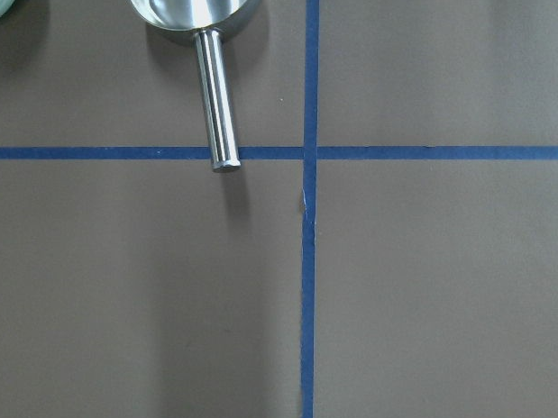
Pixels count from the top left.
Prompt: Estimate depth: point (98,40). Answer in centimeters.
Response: about 32.9 cm

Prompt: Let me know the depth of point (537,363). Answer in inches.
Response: about 12.1 in

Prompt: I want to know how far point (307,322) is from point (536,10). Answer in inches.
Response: about 11.3 in

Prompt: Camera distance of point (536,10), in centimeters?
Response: about 30.5 cm

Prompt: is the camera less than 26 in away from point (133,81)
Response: yes

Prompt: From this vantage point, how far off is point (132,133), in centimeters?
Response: about 32.8 cm

